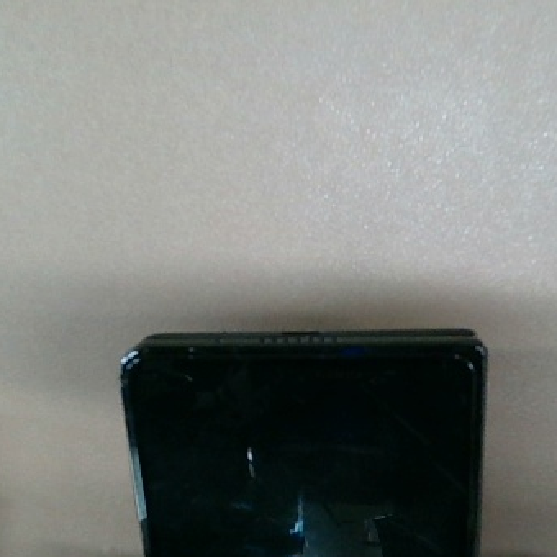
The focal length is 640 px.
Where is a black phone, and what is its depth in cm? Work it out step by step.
Pixel: (308, 462)
Opposite edges: (143, 533), (477, 528)
Size in the image = sqrt((477 - 143)^2 + (533 - 528)^2) = 334 px
Physical size: about 7.0 cm
Depth = focal length * physical size / size in the image = 640 * 7.0 / 334 = 13.4 cm
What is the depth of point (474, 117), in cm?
14.4
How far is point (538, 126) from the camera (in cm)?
14.3
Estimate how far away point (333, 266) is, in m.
0.152
